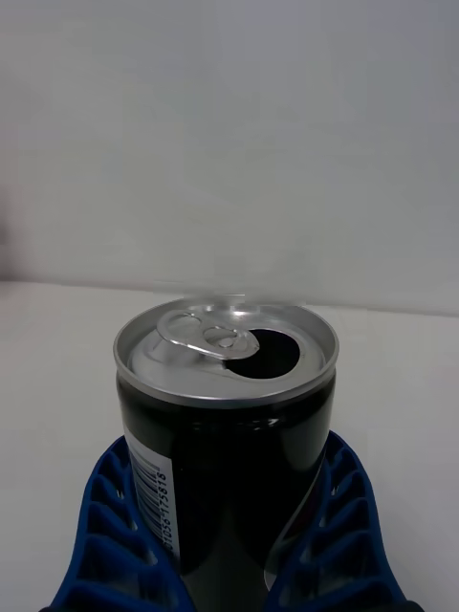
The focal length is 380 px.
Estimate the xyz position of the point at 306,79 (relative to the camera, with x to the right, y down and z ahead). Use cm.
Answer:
(5.9, -16.7, 27.1)

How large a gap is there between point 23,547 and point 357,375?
24.0 cm

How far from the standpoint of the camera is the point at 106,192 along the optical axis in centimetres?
32.6

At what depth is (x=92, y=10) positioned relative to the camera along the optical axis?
0.255 metres

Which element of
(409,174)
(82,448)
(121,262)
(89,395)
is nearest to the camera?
(82,448)

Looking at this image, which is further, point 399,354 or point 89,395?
point 399,354

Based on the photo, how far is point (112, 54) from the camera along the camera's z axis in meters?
0.268

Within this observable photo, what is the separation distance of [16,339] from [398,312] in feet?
1.162

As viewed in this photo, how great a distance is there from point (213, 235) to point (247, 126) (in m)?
0.096

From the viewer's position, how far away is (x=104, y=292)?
37.3cm

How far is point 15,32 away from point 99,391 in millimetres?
262

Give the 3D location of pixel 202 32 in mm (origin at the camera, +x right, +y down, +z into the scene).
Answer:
(-16, -192, 258)

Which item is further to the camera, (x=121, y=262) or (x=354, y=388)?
(x=121, y=262)

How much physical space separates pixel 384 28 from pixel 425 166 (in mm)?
104

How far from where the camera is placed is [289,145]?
0.974 feet

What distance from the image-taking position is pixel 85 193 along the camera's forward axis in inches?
12.90

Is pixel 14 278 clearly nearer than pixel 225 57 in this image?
No

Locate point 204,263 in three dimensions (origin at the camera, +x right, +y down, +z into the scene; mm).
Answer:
(-20, -43, 360)

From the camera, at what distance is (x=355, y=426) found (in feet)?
0.825

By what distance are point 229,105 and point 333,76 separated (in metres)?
0.078

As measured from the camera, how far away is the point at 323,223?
33.1 centimetres

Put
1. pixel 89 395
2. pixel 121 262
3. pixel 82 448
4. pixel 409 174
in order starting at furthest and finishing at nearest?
pixel 121 262, pixel 409 174, pixel 89 395, pixel 82 448

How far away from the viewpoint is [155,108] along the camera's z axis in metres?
0.287
